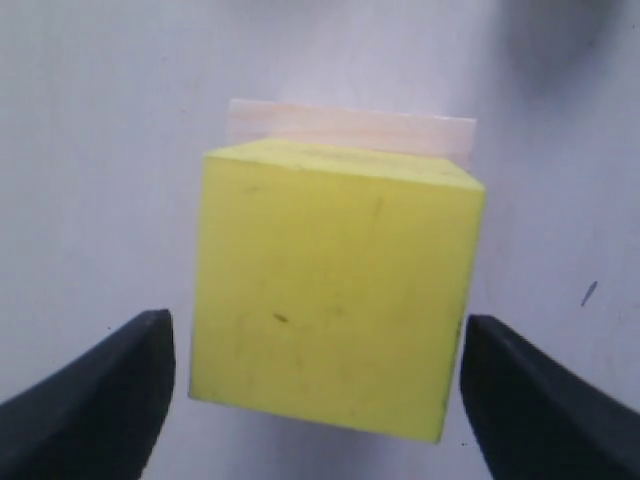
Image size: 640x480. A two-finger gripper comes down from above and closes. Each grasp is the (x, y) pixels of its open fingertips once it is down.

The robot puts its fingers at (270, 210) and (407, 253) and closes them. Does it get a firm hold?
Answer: No

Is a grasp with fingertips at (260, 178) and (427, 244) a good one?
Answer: No

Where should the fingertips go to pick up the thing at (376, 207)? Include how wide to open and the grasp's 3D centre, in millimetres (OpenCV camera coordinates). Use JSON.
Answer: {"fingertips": [[191, 242], [488, 286]], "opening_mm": 81, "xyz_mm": [5, 12, 133]}

